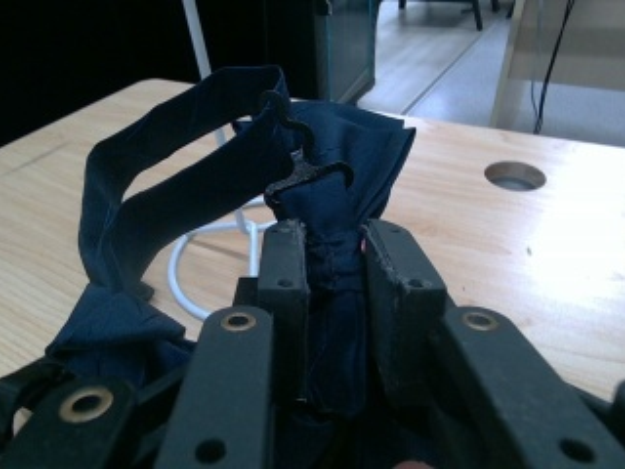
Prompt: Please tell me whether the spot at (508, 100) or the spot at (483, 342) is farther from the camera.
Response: My answer is the spot at (508, 100).

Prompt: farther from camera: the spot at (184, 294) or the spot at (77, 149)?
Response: I'd go with the spot at (77, 149).

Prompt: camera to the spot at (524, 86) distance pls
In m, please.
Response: Depth: 1.405 m.

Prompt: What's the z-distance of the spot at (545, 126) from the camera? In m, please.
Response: 1.762 m.

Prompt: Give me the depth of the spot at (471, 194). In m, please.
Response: Roughly 0.357 m from the viewpoint.

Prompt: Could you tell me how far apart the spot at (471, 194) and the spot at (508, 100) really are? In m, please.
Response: I'd say 1.309 m.

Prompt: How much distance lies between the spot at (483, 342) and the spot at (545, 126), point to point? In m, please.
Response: About 1.989 m, straight-line.

